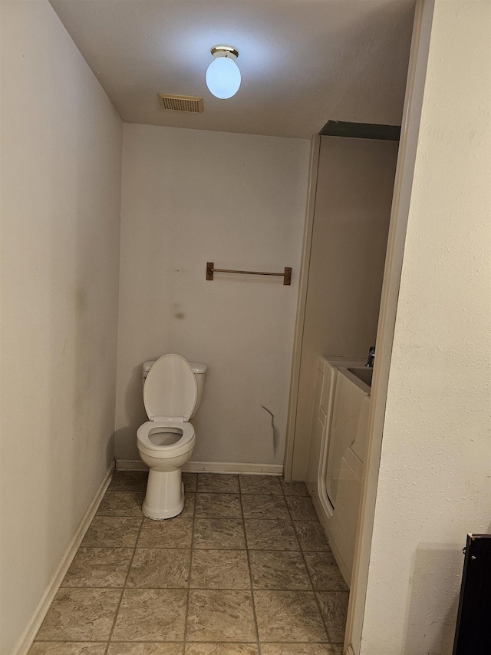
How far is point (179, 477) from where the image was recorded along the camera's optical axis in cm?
261

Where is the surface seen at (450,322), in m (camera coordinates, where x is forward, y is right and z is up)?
(1.48, 0.65, 0.01)

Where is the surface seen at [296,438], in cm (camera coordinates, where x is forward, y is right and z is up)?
(302, 33, -72)

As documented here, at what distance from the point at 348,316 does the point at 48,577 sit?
207 centimetres

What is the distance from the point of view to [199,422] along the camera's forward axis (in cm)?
307

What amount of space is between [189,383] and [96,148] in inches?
54.6

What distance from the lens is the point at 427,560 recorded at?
1594 millimetres

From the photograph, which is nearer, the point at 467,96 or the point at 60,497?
the point at 467,96

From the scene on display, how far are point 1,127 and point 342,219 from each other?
200cm

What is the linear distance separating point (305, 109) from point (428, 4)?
40.8 inches

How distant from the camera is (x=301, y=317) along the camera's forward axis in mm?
2891

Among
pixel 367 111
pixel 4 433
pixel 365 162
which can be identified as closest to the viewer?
pixel 4 433

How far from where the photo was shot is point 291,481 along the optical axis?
3072 millimetres

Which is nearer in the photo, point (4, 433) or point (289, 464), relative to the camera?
point (4, 433)

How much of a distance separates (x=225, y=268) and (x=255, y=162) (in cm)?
68

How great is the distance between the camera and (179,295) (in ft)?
9.70

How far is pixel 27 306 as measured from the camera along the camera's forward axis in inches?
58.8

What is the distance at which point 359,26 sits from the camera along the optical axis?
5.19 feet

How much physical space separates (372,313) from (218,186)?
1.25 metres

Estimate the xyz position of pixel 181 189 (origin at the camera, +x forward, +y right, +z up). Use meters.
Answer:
(2.87, -0.40, 0.86)

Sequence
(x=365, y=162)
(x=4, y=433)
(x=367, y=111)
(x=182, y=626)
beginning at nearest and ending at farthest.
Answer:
1. (x=4, y=433)
2. (x=182, y=626)
3. (x=367, y=111)
4. (x=365, y=162)

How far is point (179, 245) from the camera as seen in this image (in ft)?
9.56
